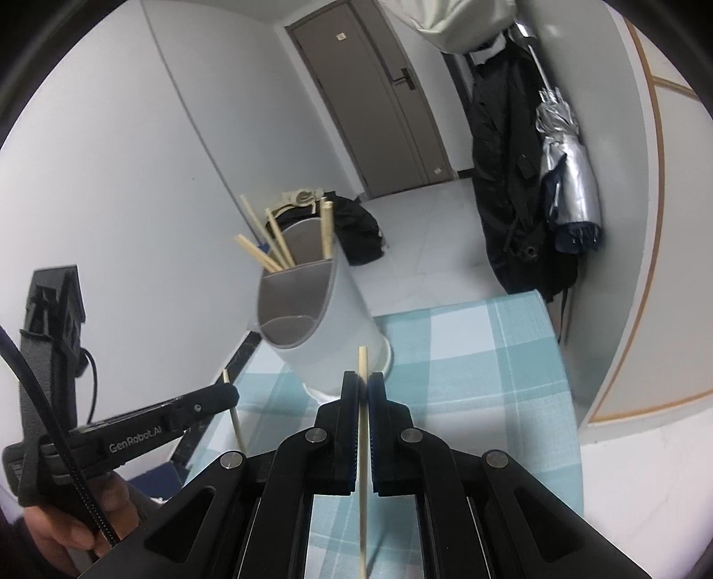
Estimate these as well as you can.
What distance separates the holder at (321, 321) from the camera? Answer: 23.1 centimetres
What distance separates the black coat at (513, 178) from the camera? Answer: 32.3 centimetres
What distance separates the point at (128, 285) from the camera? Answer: 73.7 centimetres
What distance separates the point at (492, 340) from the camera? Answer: 28.2 centimetres
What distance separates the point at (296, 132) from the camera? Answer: 170.2 centimetres
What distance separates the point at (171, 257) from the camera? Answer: 91.3 centimetres
